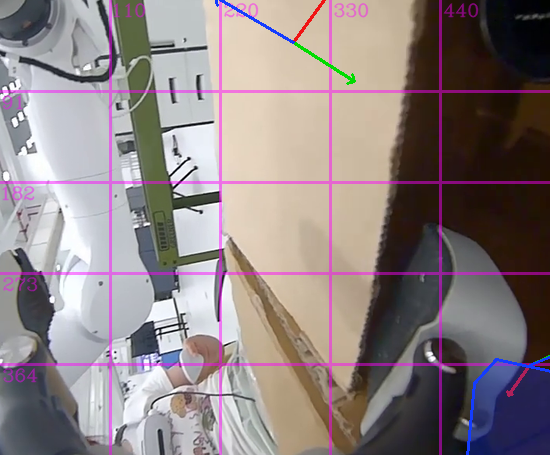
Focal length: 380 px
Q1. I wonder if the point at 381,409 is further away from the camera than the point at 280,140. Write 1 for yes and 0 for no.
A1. 0

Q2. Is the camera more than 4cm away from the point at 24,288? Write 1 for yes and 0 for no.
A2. 1

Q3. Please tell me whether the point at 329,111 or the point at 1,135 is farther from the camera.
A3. the point at 1,135

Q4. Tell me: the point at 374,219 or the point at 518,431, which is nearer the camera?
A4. the point at 374,219

